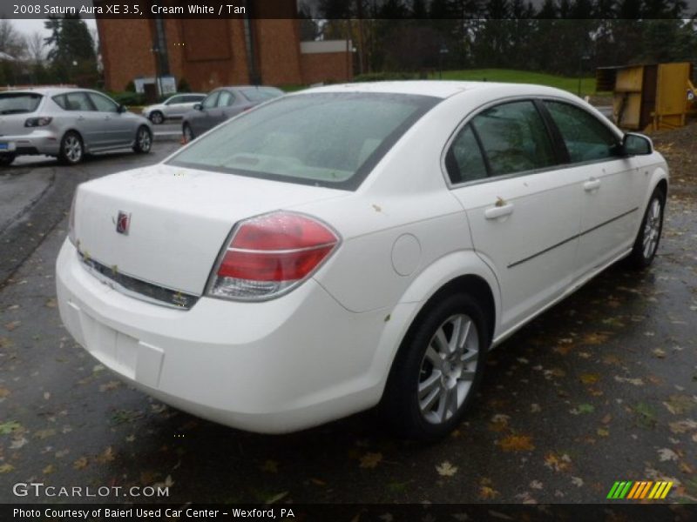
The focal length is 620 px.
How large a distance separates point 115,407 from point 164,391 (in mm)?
1150

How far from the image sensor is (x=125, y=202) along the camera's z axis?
2561 millimetres

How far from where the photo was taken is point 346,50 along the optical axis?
58.4 meters

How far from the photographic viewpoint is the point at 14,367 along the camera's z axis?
12.4 ft

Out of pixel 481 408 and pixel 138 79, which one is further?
pixel 138 79

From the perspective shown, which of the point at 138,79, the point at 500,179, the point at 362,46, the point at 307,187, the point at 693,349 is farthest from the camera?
the point at 362,46

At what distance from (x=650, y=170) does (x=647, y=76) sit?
12.5 meters

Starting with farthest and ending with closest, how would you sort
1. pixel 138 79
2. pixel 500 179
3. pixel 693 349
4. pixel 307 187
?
pixel 138 79 > pixel 693 349 > pixel 500 179 > pixel 307 187

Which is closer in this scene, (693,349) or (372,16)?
(693,349)

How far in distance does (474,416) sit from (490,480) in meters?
0.53

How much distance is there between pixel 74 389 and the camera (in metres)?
3.50

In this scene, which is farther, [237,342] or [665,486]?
[665,486]

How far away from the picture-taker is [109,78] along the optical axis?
5222 centimetres

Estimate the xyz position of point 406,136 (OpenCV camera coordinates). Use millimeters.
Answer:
(256, -553, 2758)

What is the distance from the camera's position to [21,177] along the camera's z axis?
11258 mm

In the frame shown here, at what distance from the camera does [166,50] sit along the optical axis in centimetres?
5241

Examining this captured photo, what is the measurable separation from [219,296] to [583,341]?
8.79 feet

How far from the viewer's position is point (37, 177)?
1129 centimetres

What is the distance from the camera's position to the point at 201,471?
273cm

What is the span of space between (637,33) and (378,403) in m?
61.5

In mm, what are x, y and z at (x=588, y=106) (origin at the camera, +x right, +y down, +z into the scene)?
(1634, -1053, 4242)

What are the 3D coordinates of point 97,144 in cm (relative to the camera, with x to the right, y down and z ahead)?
(-546, -253, 1353)

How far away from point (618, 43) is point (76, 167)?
5620 cm
